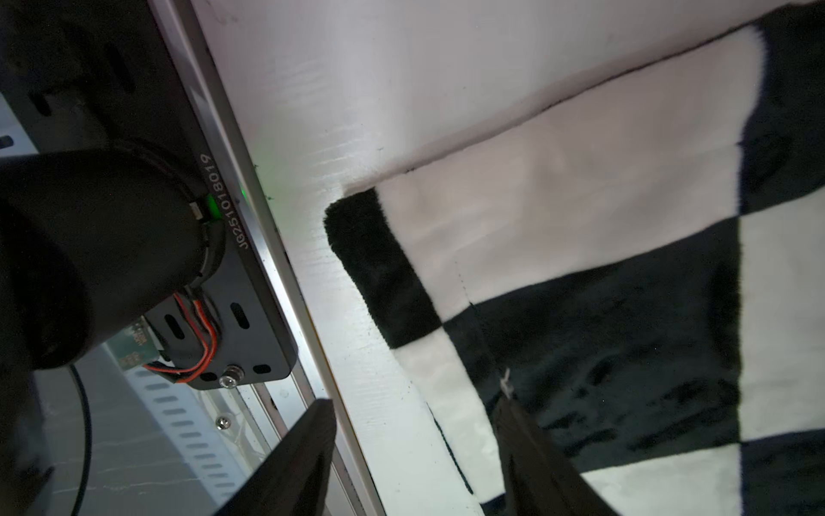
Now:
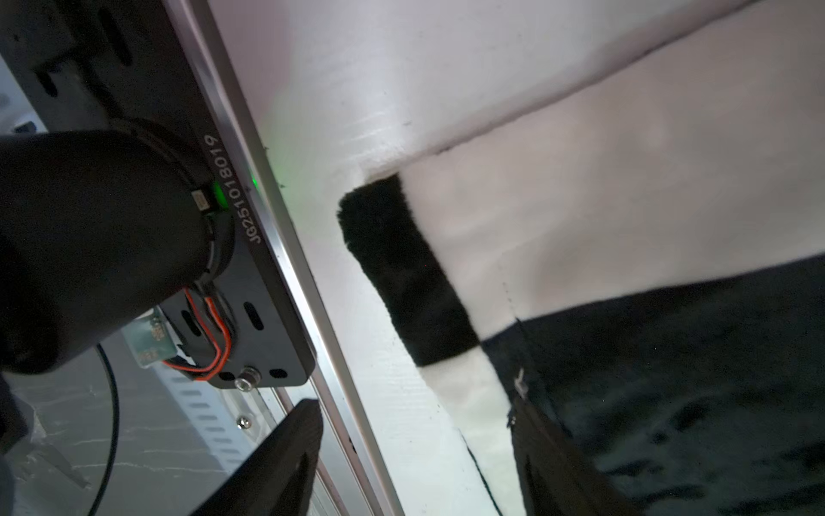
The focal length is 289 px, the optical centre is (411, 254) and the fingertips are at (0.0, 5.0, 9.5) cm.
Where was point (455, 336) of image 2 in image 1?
[422, 320]
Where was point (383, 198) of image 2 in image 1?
[363, 207]
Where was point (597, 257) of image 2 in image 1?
[527, 251]
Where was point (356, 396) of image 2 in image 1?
[334, 385]
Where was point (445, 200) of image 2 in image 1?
[412, 209]
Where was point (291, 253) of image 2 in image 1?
[276, 256]
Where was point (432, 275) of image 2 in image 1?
[402, 270]
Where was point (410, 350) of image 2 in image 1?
[384, 334]
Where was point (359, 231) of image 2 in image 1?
[343, 234]
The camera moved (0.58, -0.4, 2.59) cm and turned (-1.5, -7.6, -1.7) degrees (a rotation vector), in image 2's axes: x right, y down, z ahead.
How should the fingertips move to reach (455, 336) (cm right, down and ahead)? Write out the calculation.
Match in image 1: (422, 320)
Lens distortion: small
With the camera's turn undone = (422, 320) rotated by (1.5, 7.6, 1.7) degrees = (459, 314)
Disparity in y = 314 - 336 = -22 px
Pixels from centre = 314 - 254 = 60 px
Depth = (focal length * move down - pixels from centre * move ahead) / disparity = (289 * (-0.4) - 60 * 2.59) / (-22) = (-115.6 - 155.4) / (-22) = -271 / (-22) = 12.3 cm
Right of the camera: about 1.8 cm
Down from the camera: about 3.3 cm
From the fingertips = (right, down, depth) - fingertips = (1.8, 3.3, 12.3) - (0.0, 5.0, 9.5) = (1.8, -1.7, 2.8) cm
Between the fingers? no
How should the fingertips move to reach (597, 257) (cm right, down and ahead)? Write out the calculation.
Match in image 1: (527, 251)
Lens distortion: small
With the camera's turn undone = (527, 251) rotated by (1.5, 7.6, 1.7) degrees = (575, 247)
Disparity in x = 575 - 597 = -22 px
Pixels from centre = 575 - 411 = 164 px
Depth = (focal length * move right - pixels from centre * move ahead) / disparity = (289 * 0.58 - 164 * 2.59) / (-22) = (167.62 - 424.76) / (-22) = -257.14 / (-22) = 11.7 cm
Right of the camera = (x - centre x) * depth / focal length = (597 - 411) * 11.7 / 289 = 7.5 cm
Down from the camera = (y - centre y) * depth / focal length = (257 - 254) * 11.7 / 289 = 0.1 cm
From the fingertips = (right, down, depth) - fingertips = (7.5, 0.1, 11.7) - (0.0, 5.0, 9.5) = (7.5, -4.9, 2.2) cm
Between the fingers? no
